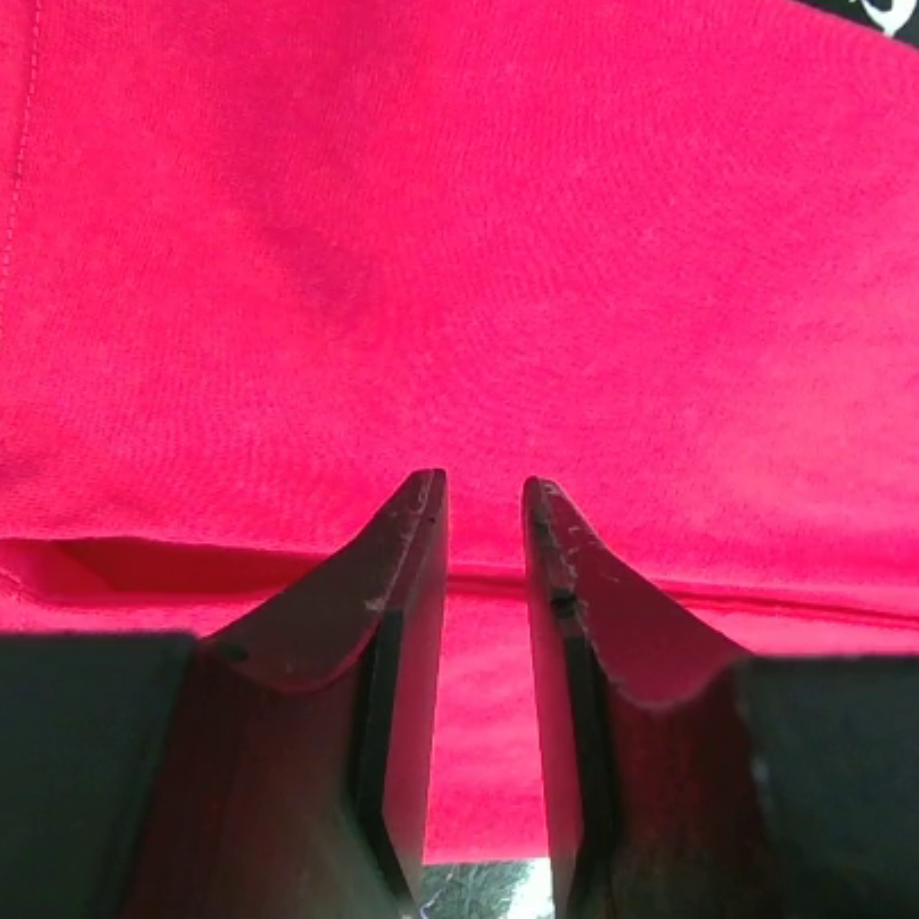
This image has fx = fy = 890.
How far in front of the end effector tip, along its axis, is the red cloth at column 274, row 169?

48 millimetres more.

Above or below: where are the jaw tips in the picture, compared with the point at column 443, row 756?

In the picture, the jaw tips are above the point at column 443, row 756.

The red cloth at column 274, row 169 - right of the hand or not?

No

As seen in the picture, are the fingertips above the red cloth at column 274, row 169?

No.

